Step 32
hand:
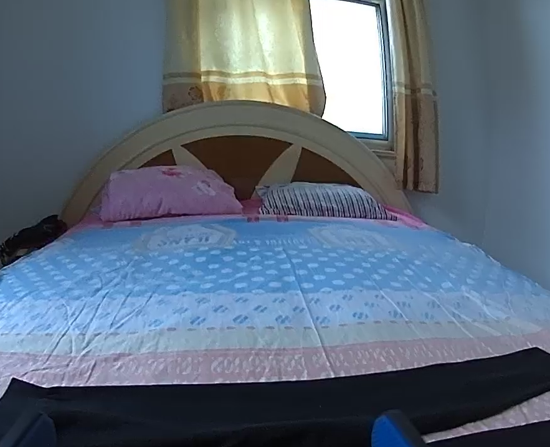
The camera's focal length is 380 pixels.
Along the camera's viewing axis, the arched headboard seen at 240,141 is 1.97 m out.
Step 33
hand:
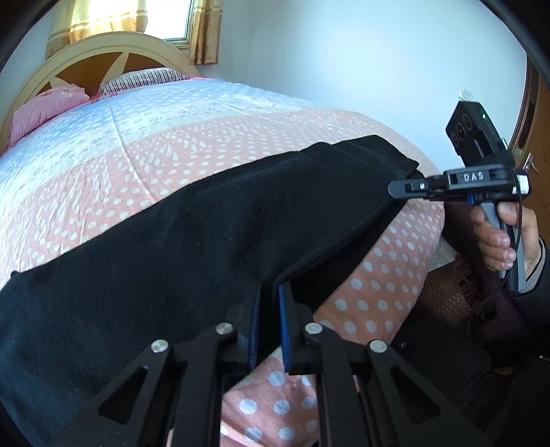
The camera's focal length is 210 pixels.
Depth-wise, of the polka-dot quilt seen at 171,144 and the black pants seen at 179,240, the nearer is the black pants.
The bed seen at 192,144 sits 0.28 m from the camera.
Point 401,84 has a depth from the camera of 0.92 m.
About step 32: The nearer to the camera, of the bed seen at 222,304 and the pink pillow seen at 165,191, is the bed.
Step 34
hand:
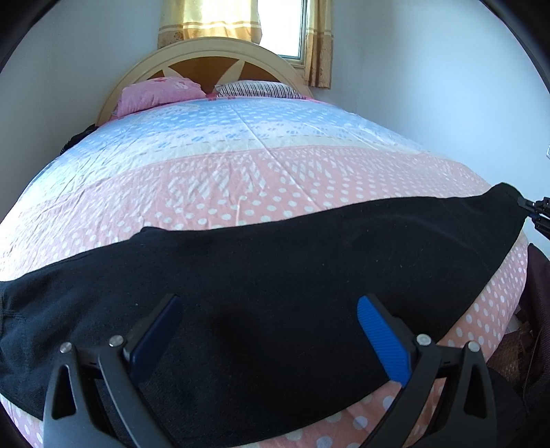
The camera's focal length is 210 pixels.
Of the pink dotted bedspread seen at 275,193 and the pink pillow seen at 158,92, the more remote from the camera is the pink pillow.
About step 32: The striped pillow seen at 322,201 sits 1.75 m from the camera.
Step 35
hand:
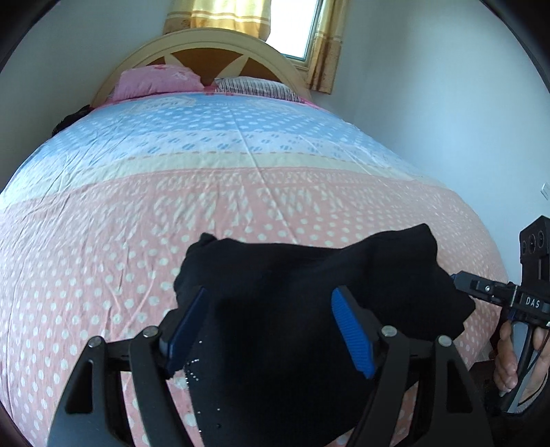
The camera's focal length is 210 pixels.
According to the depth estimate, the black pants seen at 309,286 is 0.14 m from the camera.
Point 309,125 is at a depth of 0.71 m.
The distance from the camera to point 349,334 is 0.08 m.
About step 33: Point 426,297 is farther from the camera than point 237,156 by 0.22 m.
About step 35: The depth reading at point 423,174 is 0.64 m.
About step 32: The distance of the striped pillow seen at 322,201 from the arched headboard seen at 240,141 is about 0.55 m.
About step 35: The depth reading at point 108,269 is 0.17 m.
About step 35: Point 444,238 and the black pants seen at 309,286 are 0.35 m apart.
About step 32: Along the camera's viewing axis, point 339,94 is 2.16 m out.
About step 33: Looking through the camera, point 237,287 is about 0.13 m away.
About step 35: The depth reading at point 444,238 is 0.31 m.
